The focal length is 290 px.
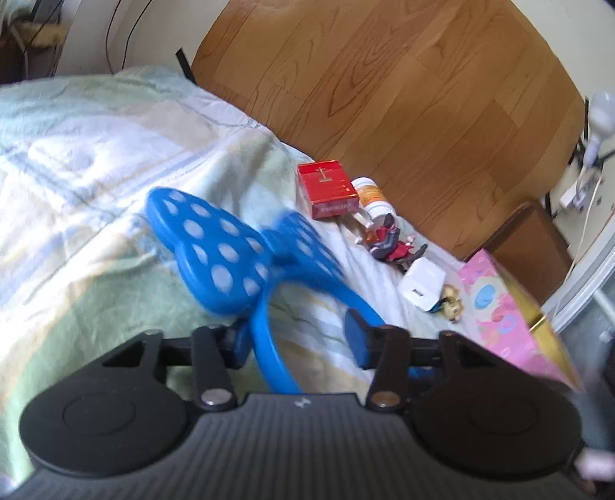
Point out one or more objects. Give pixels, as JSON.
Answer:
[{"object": "red box", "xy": [327, 189]}, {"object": "bed", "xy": [77, 154]}]

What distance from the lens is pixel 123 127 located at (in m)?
0.248

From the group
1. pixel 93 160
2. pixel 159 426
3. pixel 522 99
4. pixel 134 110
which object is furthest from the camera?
pixel 522 99

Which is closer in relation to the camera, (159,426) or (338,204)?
(159,426)

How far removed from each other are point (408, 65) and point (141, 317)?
537 mm

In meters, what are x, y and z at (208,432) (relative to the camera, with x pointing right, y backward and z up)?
(-0.019, -0.049, -0.039)

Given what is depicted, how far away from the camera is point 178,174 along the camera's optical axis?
242mm

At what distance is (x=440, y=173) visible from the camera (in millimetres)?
520

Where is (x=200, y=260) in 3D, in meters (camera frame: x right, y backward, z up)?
(-0.044, -0.120, -0.006)

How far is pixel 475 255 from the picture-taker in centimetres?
50.6

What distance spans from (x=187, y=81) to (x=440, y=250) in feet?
2.037

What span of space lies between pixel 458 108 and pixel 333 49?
0.256m

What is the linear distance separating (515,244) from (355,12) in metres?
0.615

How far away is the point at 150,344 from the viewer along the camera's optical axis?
8.0cm

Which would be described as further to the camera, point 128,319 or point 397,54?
point 397,54

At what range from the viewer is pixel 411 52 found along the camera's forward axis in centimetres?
39.9

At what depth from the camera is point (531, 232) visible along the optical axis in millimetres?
530

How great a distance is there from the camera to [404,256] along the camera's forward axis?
0.354m
